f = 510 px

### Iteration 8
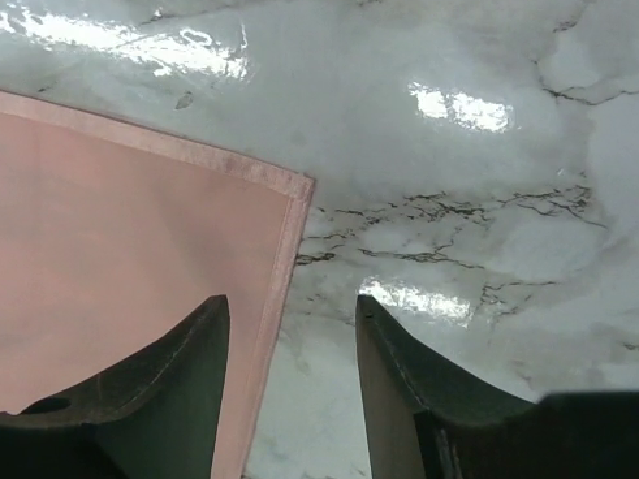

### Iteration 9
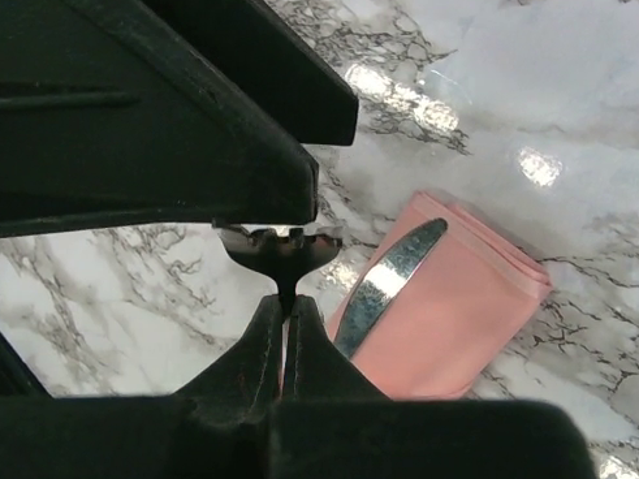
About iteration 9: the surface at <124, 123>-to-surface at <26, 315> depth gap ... 41 centimetres.
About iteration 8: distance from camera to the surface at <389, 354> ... 10 centimetres.
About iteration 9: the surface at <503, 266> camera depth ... 26 centimetres.
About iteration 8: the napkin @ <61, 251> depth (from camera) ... 21 centimetres.
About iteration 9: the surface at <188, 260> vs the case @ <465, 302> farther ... The surface at <188, 260>.
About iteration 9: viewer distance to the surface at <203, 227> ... 38 centimetres.
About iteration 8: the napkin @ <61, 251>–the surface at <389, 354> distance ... 17 centimetres.
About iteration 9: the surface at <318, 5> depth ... 33 centimetres.
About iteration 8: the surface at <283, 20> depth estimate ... 18 centimetres.
